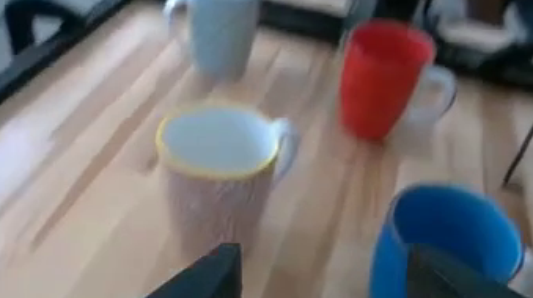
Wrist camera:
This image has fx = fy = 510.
If the camera had to face away from the blue mug at pixel (393, 273), which way would it rotate, left or right? Format: JSON
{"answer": "left"}

Would the horizontal pixel coordinate of the centre be smaller than that of the red mug at pixel (385, 77)? Format: JSON
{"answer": "yes"}

